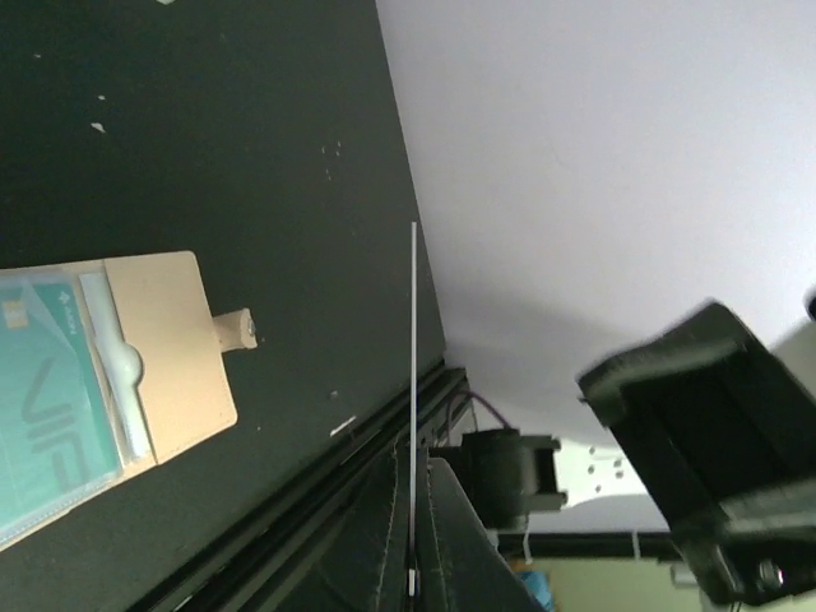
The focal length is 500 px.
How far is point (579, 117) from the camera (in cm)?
69.2
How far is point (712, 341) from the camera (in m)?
0.167
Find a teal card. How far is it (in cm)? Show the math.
Pixel: (58, 445)
Edges: (60, 274), (60, 509)
Size in the image = 509 − 274 = 235 px
True size ≈ 9.6 cm
Distance = focal length × true size ÷ size in the image = 500 × 9.6 ÷ 235 = 20.4 cm
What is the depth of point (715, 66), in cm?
62.5
